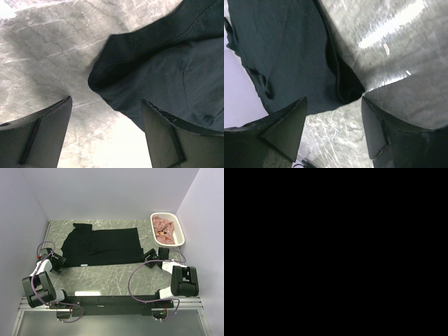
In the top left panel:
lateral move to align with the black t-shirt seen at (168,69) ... Right 0.08m
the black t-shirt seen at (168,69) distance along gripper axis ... 0.04m
